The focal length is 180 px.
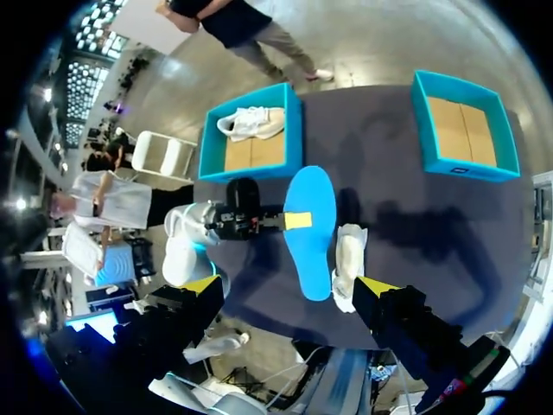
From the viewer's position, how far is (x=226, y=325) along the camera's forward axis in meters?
1.827

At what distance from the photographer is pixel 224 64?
184.2 centimetres

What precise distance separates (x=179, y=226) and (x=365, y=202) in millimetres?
518

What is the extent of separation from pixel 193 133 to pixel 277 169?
83.55 inches

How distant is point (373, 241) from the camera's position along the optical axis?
20.36 inches

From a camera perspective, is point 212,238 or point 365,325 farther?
point 365,325

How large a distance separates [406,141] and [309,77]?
4.292 ft

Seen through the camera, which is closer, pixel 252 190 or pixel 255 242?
pixel 252 190

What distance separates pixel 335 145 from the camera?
1.844 feet

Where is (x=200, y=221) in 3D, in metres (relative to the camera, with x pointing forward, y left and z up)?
(0.327, 0.172, -0.018)

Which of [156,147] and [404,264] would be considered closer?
[404,264]

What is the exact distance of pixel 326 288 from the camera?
0.320 meters

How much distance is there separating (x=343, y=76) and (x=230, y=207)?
1617 millimetres

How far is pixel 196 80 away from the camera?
2.084 m

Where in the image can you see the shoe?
(347, 264)

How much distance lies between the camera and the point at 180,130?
2149 mm

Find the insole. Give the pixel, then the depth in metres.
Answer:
(310, 228), 0.286 metres

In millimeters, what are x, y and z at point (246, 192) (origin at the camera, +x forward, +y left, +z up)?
(319, 75, 36)

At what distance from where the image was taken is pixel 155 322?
0.049 metres
